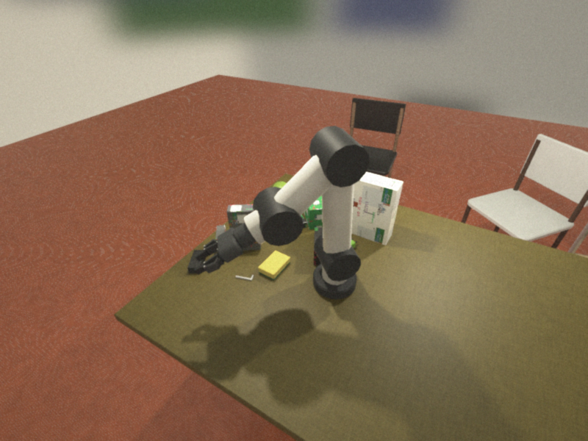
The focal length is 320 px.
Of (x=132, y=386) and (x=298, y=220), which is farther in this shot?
(x=132, y=386)

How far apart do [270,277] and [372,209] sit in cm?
40.4

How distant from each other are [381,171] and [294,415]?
6.587ft

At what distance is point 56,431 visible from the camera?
4.830 ft

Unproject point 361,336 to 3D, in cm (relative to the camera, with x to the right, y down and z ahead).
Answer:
(17.8, 30.3, 83.8)

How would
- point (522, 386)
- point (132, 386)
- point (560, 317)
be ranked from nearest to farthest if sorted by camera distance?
1. point (522, 386)
2. point (560, 317)
3. point (132, 386)

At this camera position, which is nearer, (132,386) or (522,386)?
(522,386)

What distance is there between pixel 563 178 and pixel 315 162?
1945mm

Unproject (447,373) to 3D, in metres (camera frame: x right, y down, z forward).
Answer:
(0.365, 0.361, 0.758)

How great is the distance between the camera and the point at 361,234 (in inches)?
45.16

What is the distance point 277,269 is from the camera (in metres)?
1.00

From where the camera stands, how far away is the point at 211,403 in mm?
1555

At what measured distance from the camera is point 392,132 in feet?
8.54

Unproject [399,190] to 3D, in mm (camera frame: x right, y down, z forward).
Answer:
(333, -94, 1011)

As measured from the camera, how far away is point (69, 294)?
2.11 meters

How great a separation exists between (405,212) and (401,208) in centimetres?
2.7

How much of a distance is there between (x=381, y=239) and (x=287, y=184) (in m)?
0.52

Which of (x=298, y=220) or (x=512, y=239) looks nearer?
(x=298, y=220)

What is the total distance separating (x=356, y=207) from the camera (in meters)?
1.09

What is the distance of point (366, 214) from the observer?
3.570 ft

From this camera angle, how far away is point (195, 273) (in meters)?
1.02

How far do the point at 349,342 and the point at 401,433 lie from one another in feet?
0.73

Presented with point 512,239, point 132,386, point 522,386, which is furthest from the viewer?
point 132,386
